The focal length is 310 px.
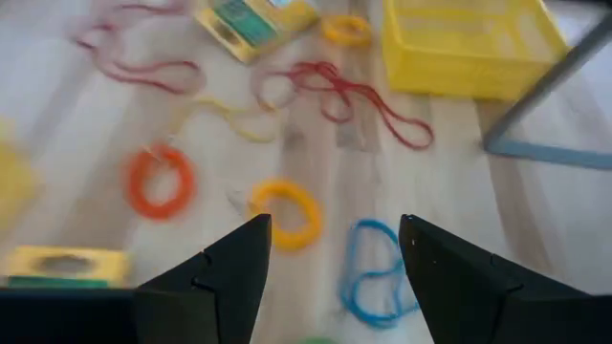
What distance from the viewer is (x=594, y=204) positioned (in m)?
0.252

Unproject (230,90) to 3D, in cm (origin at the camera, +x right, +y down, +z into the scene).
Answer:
(-6.8, -7.5, 28.0)

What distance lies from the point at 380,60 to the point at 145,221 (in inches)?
10.22

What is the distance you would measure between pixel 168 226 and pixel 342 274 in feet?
0.402

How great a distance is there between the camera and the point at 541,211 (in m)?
0.244

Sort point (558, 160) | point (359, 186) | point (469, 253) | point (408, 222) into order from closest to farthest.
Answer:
point (469, 253)
point (408, 222)
point (359, 186)
point (558, 160)

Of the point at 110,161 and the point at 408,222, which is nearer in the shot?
the point at 408,222

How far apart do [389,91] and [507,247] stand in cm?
16.5

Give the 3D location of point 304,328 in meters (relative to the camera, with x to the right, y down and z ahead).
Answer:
(-0.001, 0.094, 0.188)

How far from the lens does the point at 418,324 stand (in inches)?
7.65

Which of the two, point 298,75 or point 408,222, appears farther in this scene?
point 298,75

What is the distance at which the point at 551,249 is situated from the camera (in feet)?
0.748

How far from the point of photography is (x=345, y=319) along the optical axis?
192mm

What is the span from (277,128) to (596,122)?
0.308 m

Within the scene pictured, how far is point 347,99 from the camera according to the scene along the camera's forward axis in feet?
0.941

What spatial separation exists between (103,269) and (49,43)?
9.61 inches

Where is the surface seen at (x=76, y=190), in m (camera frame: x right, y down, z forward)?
(-0.164, 0.013, 0.219)

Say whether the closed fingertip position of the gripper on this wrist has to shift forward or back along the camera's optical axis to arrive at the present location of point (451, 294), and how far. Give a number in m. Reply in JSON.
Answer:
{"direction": "back", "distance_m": 0.035}

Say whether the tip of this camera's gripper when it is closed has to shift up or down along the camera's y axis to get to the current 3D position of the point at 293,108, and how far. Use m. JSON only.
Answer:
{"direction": "up", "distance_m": 0.076}

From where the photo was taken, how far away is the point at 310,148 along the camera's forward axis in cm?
25.5

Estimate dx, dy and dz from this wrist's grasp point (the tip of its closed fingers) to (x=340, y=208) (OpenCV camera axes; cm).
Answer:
(1.5, 0.8, 12.1)

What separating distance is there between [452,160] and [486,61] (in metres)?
0.084

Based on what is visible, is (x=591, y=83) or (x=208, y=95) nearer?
(x=208, y=95)

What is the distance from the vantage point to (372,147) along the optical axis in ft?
0.857

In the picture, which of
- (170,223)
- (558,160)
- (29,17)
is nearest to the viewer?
(170,223)

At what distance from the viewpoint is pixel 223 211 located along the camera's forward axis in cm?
22.1

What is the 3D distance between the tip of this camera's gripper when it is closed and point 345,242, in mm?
114
